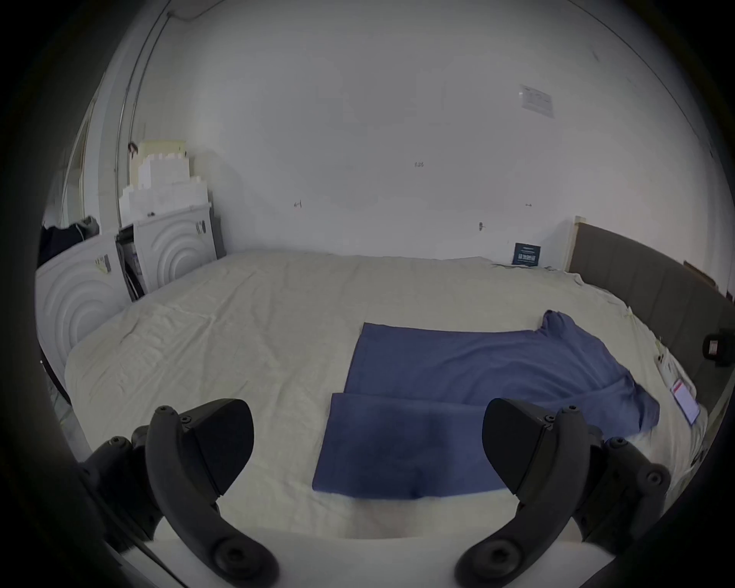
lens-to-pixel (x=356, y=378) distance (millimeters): 348
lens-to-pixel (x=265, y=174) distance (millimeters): 1041
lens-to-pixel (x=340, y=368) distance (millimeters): 370
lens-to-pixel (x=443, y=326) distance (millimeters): 486
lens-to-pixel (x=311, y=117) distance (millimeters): 868
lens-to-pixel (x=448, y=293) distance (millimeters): 645
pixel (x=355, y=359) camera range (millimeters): 389
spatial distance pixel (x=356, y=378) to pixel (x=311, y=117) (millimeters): 1226
